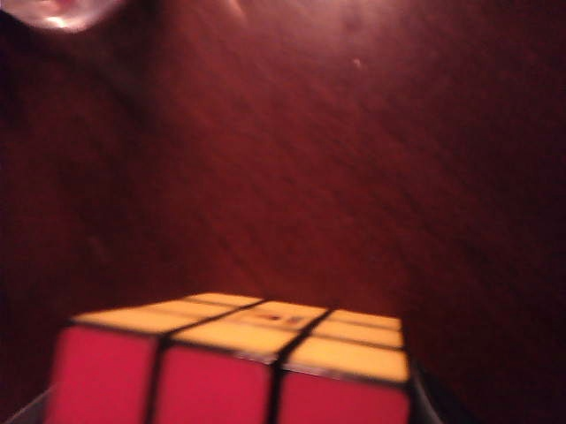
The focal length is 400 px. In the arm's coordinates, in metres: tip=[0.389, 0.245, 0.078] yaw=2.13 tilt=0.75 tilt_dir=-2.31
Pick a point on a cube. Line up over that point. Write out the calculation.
Cube: pixel (240, 362)
Where the gripper would land: (250, 367)
Error right in the image ≈ 0.011 m, ignoring height (the point only appears left of the landing spot because of the viewpoint)
Error up in the image ≈ 0.008 m
Image right, in the arm's axes = (cos(yaw), sin(yaw)) = (cos(2.13), sin(2.13)) = (-0.531, 0.848)
Image up, in the arm's axes = (-sin(yaw), cos(yaw)) = (-0.848, -0.531)
Move = error right * image right + error up * image up = 0.011 * (-0.531, 0.848) + 0.008 * (-0.848, -0.531) = (-0.013, 0.005) m
Goal = tip + move = (0.389, 0.245) + (-0.013, 0.005) = (0.376, 0.250) m
Length of the move = sqrt((-0.013)^2 + 0.005^2) = 0.014 m
Lined up already (within 0.02 m)? 0.014 < 0.02, so yes
